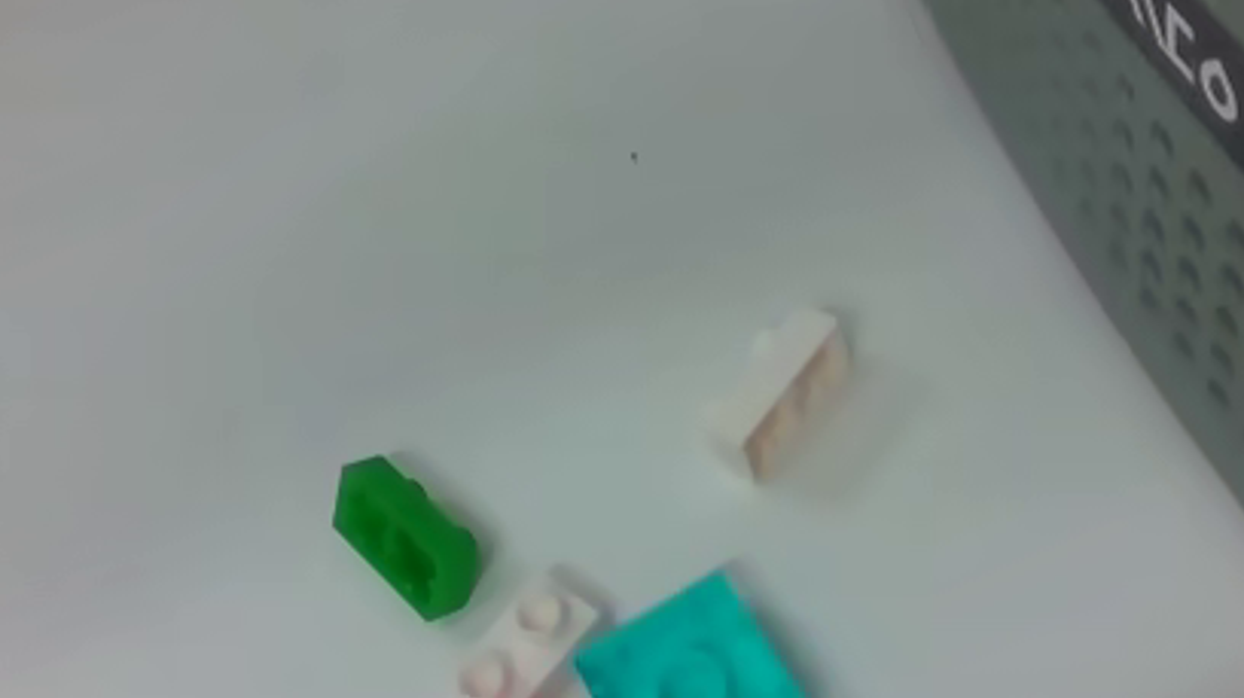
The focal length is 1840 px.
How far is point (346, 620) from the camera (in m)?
0.357
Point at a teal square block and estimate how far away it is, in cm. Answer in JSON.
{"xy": [696, 696], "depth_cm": 32.1}
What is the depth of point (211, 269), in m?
0.409
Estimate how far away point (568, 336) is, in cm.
37.6
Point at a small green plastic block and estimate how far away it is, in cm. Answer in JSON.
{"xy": [391, 522], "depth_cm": 34.8}
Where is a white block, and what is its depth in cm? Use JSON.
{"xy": [797, 370], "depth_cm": 34.1}
